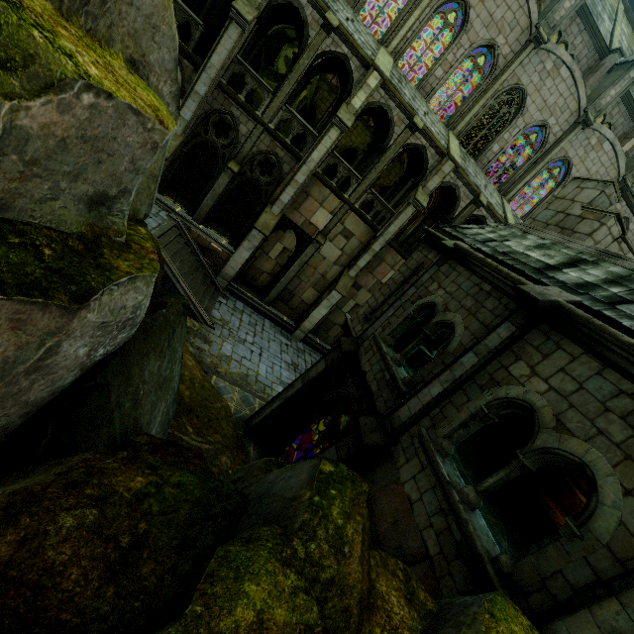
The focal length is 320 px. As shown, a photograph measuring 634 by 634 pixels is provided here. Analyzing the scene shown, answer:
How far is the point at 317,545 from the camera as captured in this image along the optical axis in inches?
113

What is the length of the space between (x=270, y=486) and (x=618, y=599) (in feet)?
12.5

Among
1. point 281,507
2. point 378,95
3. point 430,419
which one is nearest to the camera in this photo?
point 281,507

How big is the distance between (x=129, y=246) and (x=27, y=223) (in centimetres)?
99

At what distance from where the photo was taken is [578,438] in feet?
14.6

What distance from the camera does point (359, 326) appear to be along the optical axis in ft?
37.0

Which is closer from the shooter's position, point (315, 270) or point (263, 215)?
point (263, 215)

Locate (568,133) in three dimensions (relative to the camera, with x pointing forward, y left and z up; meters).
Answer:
(20.28, -16.07, 11.76)

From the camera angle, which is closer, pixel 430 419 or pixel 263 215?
pixel 430 419

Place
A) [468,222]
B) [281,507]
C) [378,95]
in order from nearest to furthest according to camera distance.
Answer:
[281,507], [378,95], [468,222]

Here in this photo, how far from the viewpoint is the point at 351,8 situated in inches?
649

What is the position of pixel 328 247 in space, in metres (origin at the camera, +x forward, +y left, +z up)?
(19.56, -0.70, 4.31)

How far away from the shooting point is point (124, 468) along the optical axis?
10.8 feet

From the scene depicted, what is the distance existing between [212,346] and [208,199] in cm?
833

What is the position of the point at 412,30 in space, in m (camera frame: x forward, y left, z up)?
(17.44, -5.26, 15.78)

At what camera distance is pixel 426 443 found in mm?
6086

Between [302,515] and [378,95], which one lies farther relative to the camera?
[378,95]

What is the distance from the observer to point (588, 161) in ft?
70.8

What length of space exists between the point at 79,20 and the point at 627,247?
1366cm

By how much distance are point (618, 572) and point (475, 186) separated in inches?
767

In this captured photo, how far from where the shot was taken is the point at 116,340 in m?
3.62

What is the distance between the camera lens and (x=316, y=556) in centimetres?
281

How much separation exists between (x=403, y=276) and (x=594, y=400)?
6831 millimetres
